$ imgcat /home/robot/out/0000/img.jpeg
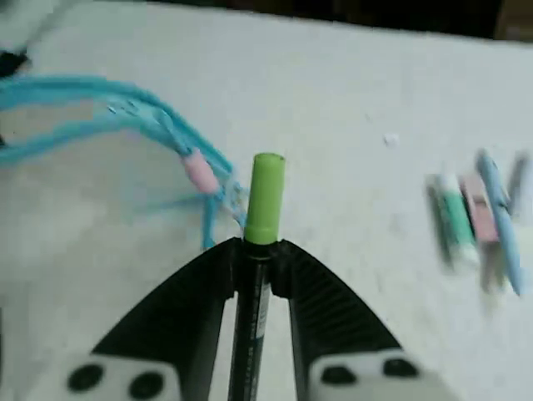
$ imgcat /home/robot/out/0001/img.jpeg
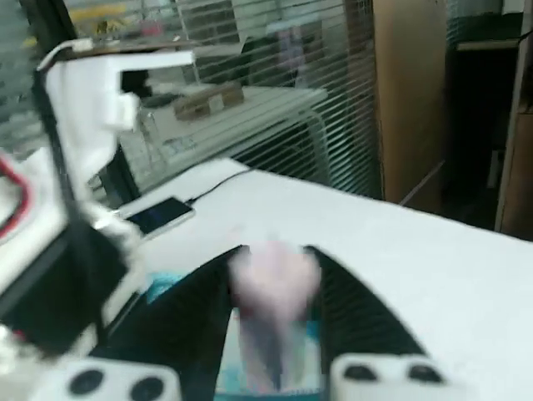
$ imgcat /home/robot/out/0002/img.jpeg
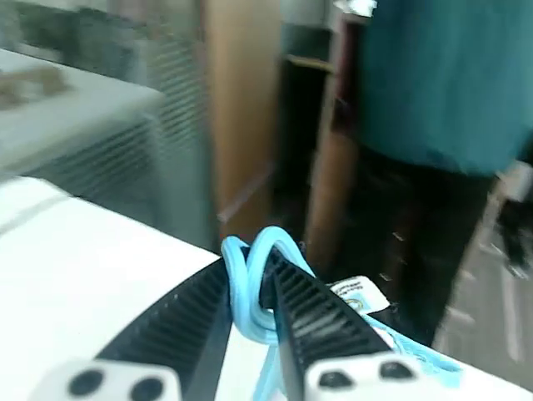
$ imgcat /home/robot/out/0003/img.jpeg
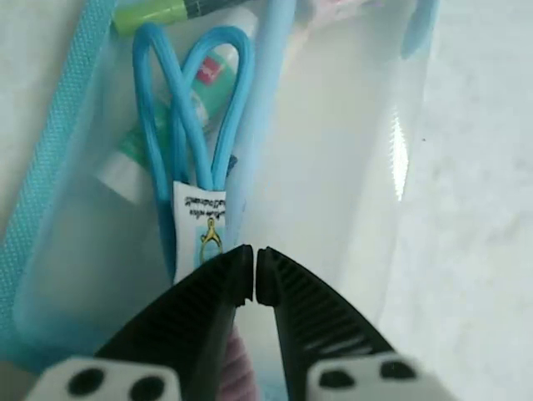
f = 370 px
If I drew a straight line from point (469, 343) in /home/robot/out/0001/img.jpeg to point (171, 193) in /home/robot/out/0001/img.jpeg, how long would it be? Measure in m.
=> Straight line: 0.433 m.
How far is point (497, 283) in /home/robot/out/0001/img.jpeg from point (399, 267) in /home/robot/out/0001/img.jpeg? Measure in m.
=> They're about 0.084 m apart.
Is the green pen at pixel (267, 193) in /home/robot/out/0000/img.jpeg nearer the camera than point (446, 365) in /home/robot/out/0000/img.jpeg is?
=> Yes
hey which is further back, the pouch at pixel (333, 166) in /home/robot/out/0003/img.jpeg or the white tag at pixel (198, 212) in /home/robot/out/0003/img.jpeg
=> Looks like the pouch.
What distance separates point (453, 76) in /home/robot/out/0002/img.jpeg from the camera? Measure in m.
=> About 0.799 m from the camera.
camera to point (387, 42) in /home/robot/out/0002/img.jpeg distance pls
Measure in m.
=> Depth: 0.863 m.
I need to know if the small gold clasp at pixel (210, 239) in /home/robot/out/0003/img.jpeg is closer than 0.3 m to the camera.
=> Yes
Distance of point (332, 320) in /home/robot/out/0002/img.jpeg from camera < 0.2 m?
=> Yes
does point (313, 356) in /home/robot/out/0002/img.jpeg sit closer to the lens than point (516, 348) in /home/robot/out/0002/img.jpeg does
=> Yes
